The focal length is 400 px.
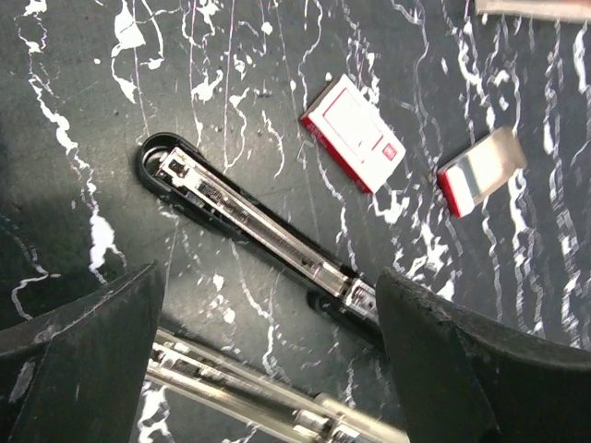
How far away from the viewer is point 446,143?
308 millimetres

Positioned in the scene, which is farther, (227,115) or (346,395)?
(346,395)

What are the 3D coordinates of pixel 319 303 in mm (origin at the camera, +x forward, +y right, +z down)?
(262, 15, 53)

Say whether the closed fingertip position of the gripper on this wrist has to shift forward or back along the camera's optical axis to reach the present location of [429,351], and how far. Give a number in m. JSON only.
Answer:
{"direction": "back", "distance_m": 0.049}

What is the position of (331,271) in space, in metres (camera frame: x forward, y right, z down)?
(0.256, 0.022, 0.032)

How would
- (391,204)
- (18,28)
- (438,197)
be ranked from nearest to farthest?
(18,28), (391,204), (438,197)

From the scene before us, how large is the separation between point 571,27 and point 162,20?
1.185 feet

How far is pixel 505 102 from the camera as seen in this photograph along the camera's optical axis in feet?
1.099

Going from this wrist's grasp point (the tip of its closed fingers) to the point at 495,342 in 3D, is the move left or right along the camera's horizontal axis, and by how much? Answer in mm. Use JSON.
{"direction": "right", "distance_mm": 50}

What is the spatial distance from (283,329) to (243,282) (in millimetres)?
42

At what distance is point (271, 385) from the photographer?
234 mm

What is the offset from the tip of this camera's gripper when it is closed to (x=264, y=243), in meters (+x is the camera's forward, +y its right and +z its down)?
(0.087, -0.007, -0.006)

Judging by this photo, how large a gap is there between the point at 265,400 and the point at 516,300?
0.810 ft

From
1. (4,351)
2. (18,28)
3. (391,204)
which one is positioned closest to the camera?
(4,351)

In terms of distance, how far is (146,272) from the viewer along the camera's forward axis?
13.1 centimetres

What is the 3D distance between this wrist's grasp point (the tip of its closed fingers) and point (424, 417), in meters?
0.071

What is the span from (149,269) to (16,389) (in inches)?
2.94

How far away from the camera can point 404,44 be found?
285mm

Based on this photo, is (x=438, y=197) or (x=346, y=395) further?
(x=438, y=197)

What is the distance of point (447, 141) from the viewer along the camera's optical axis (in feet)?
1.009

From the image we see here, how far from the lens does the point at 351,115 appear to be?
255 millimetres

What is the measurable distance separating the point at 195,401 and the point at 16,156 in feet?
0.535

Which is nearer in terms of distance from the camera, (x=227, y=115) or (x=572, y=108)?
(x=227, y=115)

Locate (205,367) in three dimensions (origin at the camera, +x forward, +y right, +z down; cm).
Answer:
(21.1, -4.8, 7.9)

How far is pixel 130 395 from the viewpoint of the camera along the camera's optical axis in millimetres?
115

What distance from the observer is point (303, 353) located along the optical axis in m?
0.260

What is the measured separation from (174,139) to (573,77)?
1.203 feet
